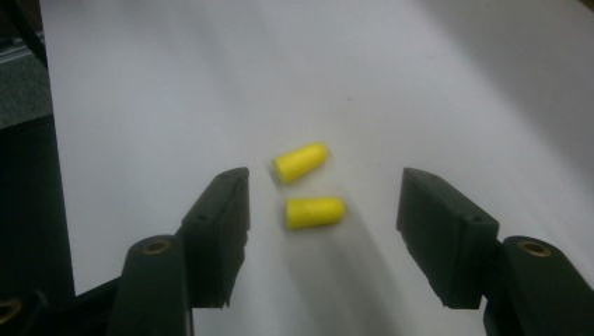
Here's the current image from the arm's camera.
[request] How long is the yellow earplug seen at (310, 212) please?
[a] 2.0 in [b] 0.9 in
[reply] [b]
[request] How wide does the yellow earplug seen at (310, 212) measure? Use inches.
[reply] 0.4 in.
